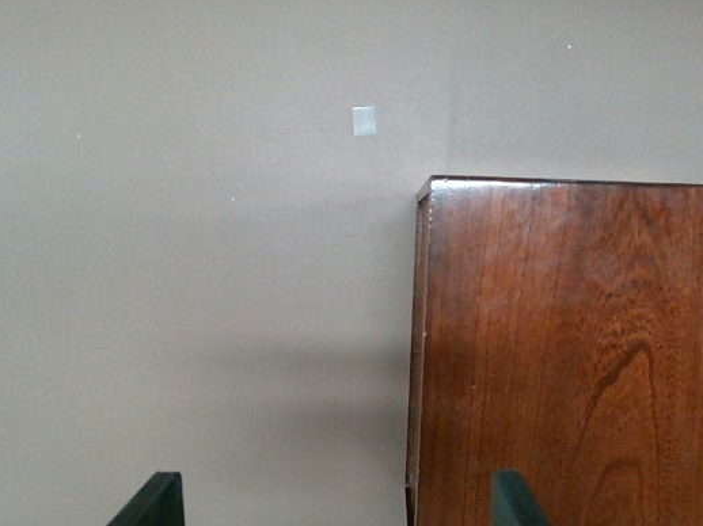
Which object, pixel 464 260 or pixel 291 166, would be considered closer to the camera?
pixel 464 260

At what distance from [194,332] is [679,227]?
19.08 inches

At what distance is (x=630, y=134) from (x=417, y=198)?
0.778ft

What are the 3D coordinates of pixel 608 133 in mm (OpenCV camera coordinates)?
(275, -138, 557)

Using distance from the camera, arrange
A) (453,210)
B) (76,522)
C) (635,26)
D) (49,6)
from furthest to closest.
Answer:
(76,522), (49,6), (635,26), (453,210)

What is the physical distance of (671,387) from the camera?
367 millimetres

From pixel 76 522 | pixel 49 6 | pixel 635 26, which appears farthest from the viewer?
pixel 76 522

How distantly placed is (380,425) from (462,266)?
29.5 cm

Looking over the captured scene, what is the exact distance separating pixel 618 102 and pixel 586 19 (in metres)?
0.091

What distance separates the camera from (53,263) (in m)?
0.605

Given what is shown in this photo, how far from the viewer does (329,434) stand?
59.9 centimetres

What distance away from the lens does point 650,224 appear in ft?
1.180

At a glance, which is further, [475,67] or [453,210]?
[475,67]

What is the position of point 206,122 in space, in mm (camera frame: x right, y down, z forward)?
(-156, -151, 583)

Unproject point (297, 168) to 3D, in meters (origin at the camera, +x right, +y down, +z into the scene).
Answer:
(-0.058, -0.101, 0.580)

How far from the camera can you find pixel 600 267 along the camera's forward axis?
36.3 cm

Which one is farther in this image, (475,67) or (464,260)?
(475,67)

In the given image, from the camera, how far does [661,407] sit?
368 mm

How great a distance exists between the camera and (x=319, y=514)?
1.988 ft

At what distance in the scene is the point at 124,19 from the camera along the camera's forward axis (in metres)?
0.581

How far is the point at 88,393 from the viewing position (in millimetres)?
613

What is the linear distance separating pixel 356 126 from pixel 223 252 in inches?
7.91

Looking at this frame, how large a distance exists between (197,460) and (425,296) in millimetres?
391
